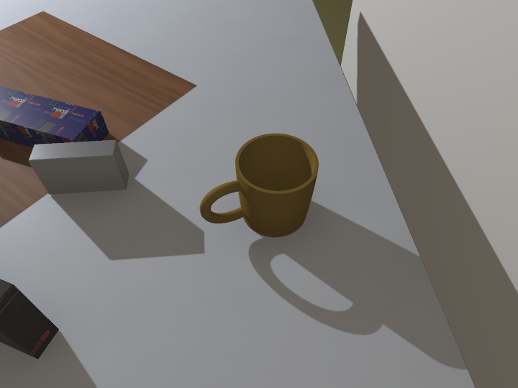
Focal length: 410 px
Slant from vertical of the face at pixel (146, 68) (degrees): 90
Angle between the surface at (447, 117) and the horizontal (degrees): 90
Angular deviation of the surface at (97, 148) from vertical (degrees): 90
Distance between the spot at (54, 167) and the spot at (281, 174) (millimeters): 226
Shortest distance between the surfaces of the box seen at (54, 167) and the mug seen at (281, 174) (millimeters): 104
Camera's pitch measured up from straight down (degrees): 39
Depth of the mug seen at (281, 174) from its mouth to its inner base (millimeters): 65
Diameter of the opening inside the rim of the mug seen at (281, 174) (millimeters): 68
